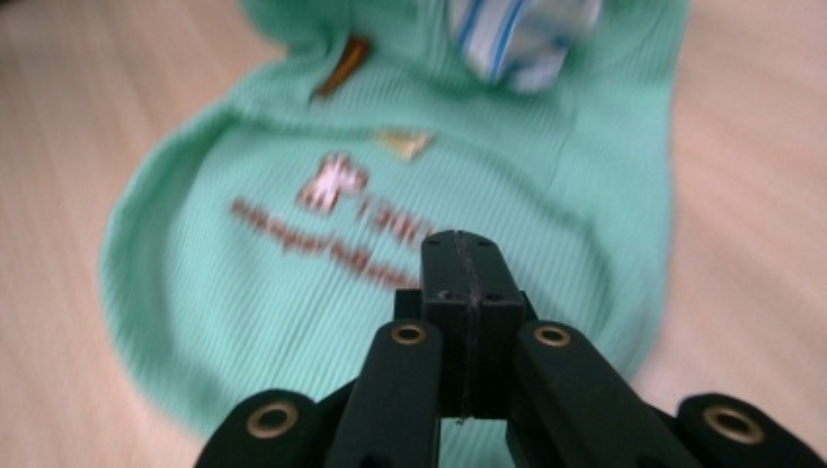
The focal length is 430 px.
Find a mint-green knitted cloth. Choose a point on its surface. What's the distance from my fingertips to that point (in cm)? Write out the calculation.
Where the fingertips would meet: at (446, 258), depth: about 11.2 cm
Mint-green knitted cloth: at (274, 215), depth: about 15.1 cm
Forward = object depth - fingertip depth = 15.1 - 11.2 = 3.9 cm
Right of the fingertips: about -5.8 cm
Down from the fingertips: about -1.3 cm
Distance = sqrt(forward^2 + right^2 + down^2) = sqrt(3.9^2 + (-5.8)^2 + (-1.3)^2) = 7.1 cm
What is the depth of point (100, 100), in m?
0.192
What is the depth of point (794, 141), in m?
0.141
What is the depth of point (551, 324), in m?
0.071
